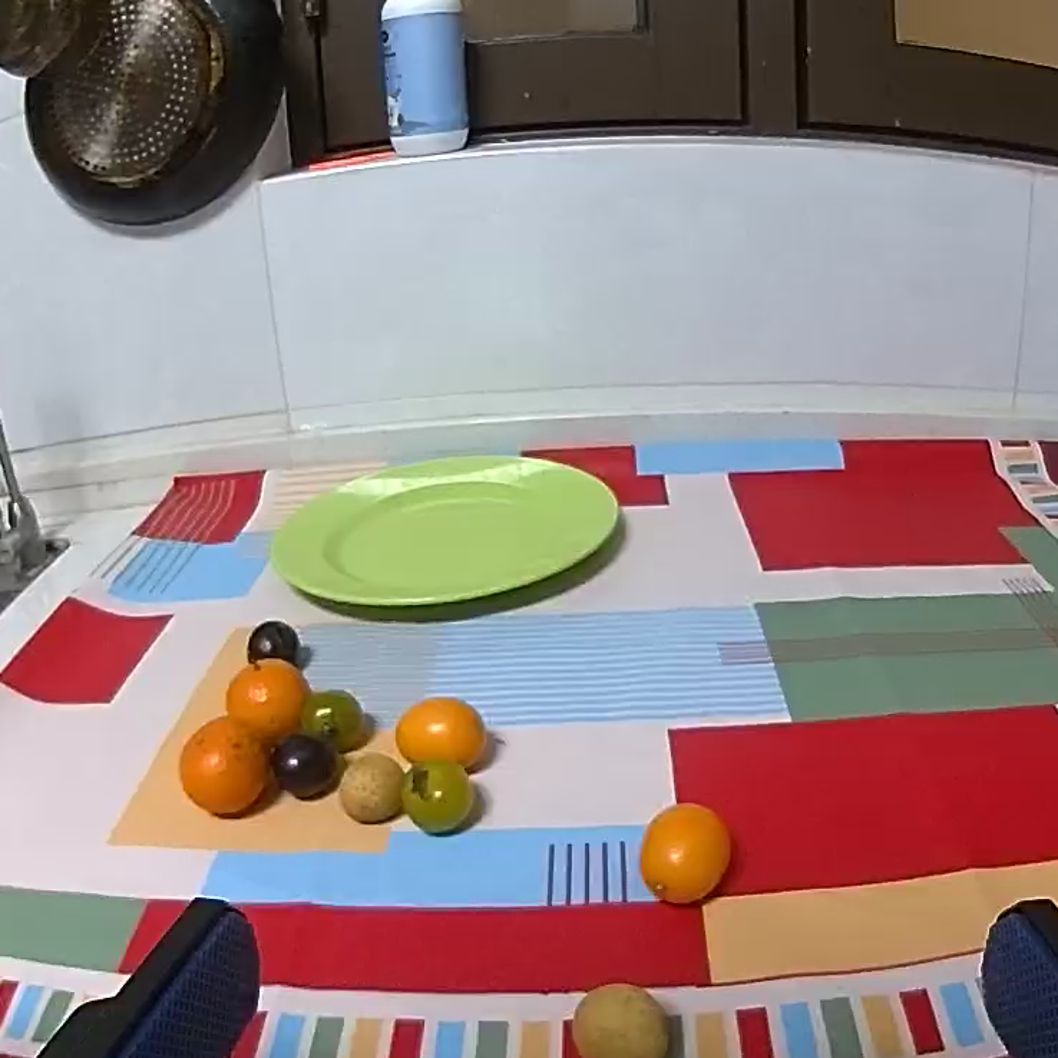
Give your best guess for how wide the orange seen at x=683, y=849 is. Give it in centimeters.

3.0 centimeters

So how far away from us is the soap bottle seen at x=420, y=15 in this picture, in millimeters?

494 millimeters

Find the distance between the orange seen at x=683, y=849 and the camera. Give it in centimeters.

28.8 centimeters

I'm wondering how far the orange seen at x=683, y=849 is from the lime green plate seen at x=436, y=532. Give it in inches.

13.2 inches

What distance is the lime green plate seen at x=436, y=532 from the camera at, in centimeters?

55.8 centimeters

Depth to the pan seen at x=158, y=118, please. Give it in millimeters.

478 millimeters

